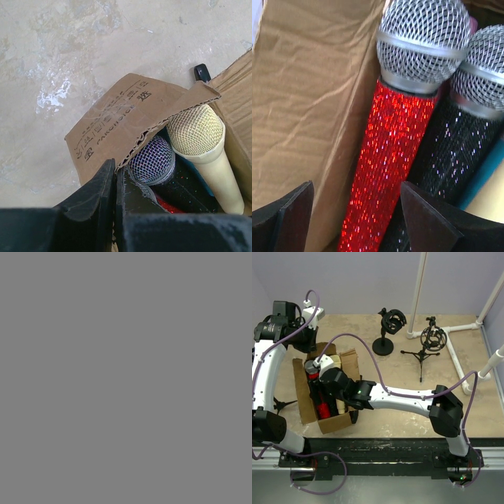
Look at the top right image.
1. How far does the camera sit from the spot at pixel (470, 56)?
It's roughly 13.0 centimeters from the lens.
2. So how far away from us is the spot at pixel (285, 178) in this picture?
It's roughly 13.7 centimeters from the lens.
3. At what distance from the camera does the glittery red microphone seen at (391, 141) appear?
The glittery red microphone seen at (391, 141) sits about 14.4 centimeters away.
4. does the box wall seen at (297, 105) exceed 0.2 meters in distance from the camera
No
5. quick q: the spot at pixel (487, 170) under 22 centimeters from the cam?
Yes
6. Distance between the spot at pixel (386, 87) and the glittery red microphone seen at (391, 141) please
My estimate is 3.4 centimeters.
